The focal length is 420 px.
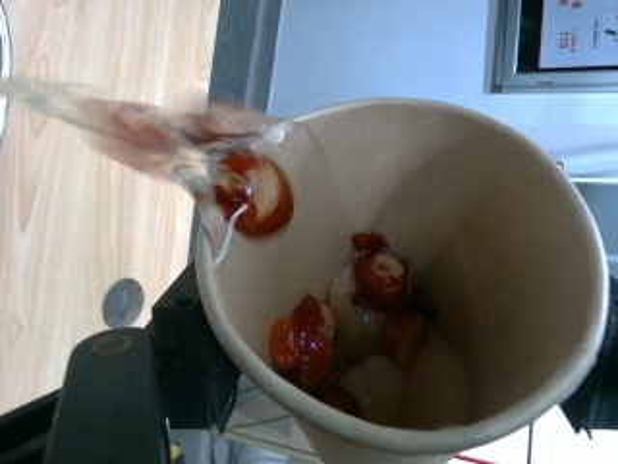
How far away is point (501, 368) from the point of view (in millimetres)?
94

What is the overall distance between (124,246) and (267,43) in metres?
1.465

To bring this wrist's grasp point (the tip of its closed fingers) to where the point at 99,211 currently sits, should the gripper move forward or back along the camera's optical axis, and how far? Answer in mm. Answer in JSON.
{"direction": "forward", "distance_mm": 274}

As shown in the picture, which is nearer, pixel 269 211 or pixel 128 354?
pixel 128 354

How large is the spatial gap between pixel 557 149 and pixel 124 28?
1517mm

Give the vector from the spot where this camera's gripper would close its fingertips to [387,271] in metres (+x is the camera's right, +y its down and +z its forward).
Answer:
(0.003, 0.005, 0.007)

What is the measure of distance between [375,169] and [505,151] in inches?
1.33

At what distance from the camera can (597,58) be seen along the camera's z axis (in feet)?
3.880

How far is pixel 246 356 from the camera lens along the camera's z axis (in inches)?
2.51

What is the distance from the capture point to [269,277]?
0.100 meters

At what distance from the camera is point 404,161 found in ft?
0.353

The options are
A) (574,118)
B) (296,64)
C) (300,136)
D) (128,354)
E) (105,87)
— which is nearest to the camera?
(128,354)

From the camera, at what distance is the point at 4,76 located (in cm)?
18.4

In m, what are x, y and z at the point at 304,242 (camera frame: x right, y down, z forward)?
(-0.001, 0.003, 0.113)

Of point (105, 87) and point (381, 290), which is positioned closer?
point (381, 290)

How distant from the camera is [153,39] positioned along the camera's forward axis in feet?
1.387

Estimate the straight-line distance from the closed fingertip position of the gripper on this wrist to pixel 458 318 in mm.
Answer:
35

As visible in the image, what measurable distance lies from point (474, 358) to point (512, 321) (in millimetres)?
24

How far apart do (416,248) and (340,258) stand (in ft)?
0.081

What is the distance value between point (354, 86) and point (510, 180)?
1.528m

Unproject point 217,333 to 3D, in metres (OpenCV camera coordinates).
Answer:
(-0.014, 0.016, 0.067)

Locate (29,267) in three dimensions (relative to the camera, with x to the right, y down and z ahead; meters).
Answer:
(-0.208, 0.027, 0.333)

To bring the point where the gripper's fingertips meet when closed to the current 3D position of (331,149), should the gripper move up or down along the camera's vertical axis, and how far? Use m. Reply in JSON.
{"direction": "up", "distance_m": 0.026}

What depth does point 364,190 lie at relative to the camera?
116 mm

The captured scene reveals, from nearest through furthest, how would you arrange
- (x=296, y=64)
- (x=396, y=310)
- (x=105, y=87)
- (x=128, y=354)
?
(x=128, y=354), (x=396, y=310), (x=105, y=87), (x=296, y=64)

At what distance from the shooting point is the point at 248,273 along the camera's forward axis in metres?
0.092

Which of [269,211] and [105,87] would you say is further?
[105,87]
